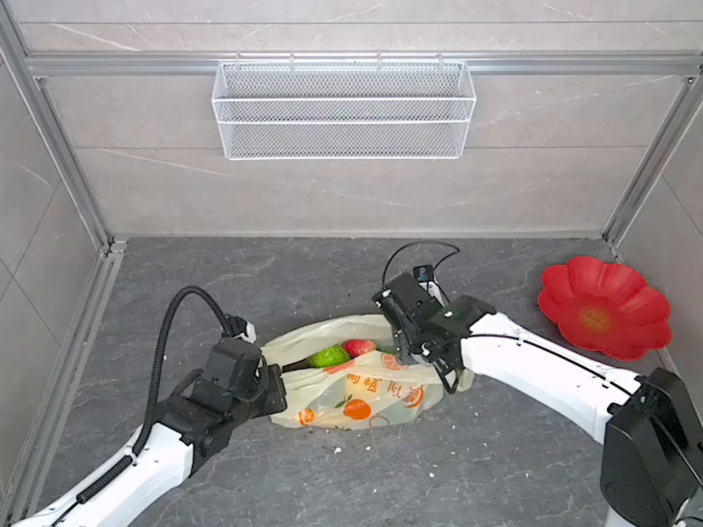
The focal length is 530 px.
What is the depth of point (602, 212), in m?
1.235
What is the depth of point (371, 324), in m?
0.866
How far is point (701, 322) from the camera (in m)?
0.996
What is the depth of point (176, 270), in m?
1.168
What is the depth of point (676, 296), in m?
1.080
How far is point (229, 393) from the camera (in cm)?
63.5
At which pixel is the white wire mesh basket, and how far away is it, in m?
(292, 103), 0.987 m
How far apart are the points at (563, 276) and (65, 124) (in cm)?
105.3
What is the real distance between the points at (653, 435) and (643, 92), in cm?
78.3
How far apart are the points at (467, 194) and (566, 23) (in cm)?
38.3
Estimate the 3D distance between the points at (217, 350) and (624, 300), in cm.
88.0
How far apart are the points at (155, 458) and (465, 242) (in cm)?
87.4
